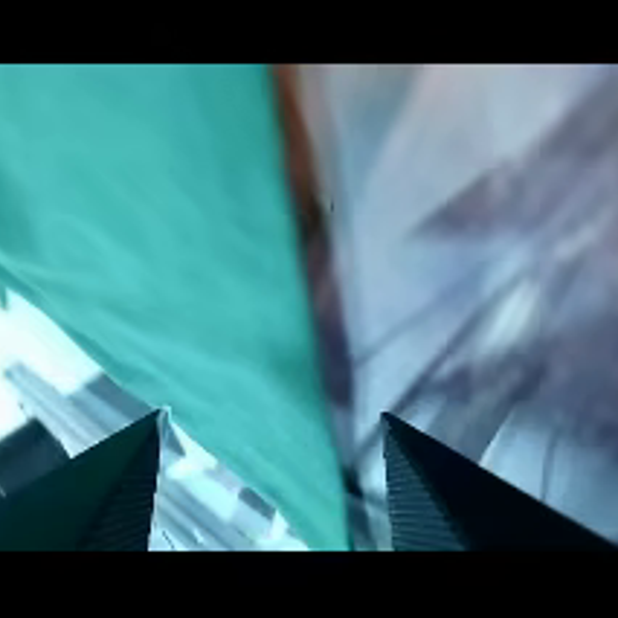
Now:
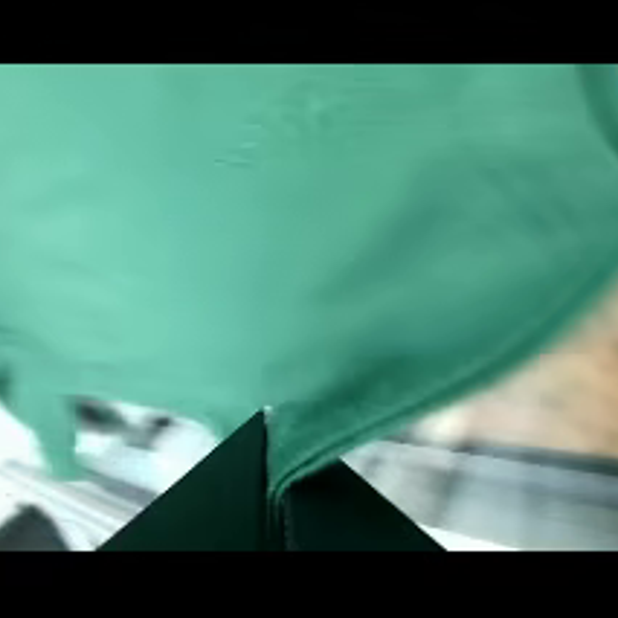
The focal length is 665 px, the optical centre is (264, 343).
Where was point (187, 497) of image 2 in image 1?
on the gripper
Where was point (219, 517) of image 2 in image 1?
on the gripper
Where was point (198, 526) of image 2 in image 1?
on the gripper
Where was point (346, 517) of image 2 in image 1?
on the gripper
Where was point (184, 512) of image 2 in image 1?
on the gripper
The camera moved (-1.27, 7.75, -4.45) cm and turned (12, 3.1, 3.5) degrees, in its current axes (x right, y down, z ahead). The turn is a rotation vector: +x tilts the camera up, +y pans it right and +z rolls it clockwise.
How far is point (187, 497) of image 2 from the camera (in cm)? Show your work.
Match in image 1: it moves with the camera, so can't triangulate
Depth by eye ≈ 11.6 cm
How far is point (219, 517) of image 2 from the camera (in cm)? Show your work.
Match in image 1: it moves with the camera, so can't triangulate
Depth by eye ≈ 10.8 cm
